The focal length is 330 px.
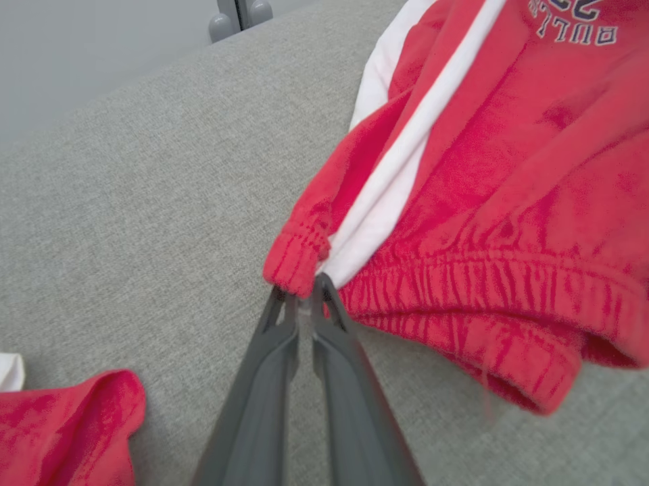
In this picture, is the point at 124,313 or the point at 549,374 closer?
the point at 549,374

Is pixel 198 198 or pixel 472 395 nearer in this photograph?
pixel 472 395

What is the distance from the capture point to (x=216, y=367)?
0.115 meters

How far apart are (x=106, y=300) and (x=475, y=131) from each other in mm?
185

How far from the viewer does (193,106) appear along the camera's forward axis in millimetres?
202

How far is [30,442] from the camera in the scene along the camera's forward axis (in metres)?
0.087

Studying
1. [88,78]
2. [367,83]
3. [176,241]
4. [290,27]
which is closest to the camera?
[176,241]

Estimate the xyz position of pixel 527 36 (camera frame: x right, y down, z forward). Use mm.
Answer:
(122, -124, 204)

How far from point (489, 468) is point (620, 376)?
61 millimetres

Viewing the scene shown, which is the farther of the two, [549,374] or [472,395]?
[472,395]

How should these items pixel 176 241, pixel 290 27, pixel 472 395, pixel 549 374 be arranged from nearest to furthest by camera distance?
pixel 549 374 → pixel 472 395 → pixel 176 241 → pixel 290 27

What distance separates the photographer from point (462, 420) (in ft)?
0.353

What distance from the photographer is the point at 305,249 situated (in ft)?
0.348

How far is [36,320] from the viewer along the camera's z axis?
0.125 metres

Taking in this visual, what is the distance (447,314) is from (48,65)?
22.55 inches

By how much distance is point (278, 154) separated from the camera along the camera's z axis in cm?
17.1

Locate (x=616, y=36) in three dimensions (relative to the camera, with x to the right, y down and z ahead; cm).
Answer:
(16.9, -12.0, 19.3)

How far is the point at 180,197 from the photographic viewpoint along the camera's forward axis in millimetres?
158

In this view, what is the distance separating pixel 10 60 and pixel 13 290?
0.442 metres

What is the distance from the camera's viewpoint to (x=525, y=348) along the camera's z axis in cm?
9.3

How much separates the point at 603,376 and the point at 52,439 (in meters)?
0.180

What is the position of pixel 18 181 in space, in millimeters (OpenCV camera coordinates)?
(-170, -35, 174)

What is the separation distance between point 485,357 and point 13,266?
194mm
